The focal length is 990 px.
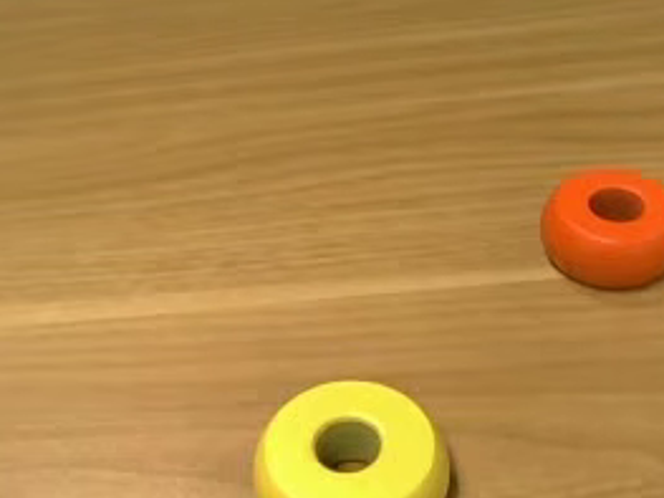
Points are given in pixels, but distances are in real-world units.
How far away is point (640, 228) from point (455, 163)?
8.4 cm

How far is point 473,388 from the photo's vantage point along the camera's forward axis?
277 mm

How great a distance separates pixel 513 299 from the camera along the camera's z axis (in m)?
0.304

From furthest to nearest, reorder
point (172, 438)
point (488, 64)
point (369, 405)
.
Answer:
point (488, 64)
point (172, 438)
point (369, 405)

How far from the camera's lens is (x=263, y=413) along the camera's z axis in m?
0.275

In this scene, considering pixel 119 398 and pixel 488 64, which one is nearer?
pixel 119 398

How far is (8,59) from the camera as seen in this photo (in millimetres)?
440

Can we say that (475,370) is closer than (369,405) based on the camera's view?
No

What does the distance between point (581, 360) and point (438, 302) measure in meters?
0.047

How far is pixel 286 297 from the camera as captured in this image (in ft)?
1.019

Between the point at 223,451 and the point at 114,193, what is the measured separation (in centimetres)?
12.9

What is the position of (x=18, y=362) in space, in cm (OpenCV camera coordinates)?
(-9.4, 3.4, 29.5)

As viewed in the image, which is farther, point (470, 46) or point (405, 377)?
point (470, 46)

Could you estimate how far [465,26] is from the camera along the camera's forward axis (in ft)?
1.434

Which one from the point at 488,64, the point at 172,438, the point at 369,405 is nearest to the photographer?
the point at 369,405

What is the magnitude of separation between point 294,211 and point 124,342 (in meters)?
0.078

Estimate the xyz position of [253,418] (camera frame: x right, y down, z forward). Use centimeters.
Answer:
(-2.2, 4.7, 27.3)

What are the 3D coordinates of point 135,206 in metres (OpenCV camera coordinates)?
(-0.070, -0.015, 0.352)

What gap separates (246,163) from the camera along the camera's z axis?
0.368m

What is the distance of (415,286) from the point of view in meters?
0.311

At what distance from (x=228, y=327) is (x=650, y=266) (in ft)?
0.421

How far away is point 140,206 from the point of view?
13.84 inches

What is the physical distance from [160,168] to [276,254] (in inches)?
2.72
